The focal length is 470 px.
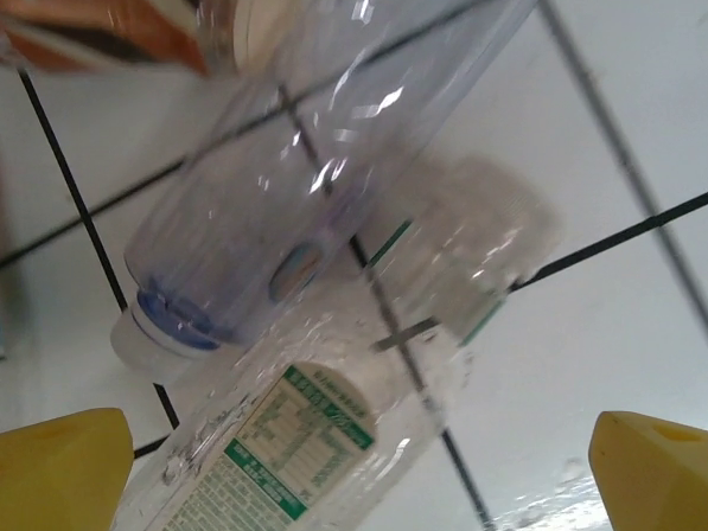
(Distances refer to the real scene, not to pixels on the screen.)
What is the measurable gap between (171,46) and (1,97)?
10.3cm

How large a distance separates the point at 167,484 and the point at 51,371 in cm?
10.8

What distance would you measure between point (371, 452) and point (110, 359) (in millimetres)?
132

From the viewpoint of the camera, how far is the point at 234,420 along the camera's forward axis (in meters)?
0.127

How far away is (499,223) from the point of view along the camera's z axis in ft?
0.466

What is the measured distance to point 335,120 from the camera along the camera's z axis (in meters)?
0.179

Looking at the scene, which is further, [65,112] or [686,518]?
[65,112]

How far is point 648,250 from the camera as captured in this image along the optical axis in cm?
16.3

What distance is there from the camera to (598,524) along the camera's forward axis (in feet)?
0.548

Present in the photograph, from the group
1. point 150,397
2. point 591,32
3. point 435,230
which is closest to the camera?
point 435,230

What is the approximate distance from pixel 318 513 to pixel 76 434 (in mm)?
69

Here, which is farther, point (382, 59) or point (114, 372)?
point (114, 372)

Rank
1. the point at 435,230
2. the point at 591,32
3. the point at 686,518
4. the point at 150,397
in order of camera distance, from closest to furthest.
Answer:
the point at 686,518
the point at 435,230
the point at 591,32
the point at 150,397

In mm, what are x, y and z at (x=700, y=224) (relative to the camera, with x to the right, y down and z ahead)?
(120, -14, 160)

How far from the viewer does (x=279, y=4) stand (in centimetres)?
16.1

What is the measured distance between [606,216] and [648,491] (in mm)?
111

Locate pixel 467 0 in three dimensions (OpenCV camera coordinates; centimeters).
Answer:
(4.2, -9.8, 17.1)

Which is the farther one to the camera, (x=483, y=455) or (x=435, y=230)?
(x=483, y=455)

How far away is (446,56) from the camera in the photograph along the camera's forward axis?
173 mm

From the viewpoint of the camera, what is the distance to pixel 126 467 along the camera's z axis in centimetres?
9.4

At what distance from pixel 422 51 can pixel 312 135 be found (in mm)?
52

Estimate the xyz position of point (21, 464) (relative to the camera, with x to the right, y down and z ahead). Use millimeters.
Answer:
(-48, 29, 68)

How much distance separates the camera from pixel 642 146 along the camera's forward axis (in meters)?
0.163
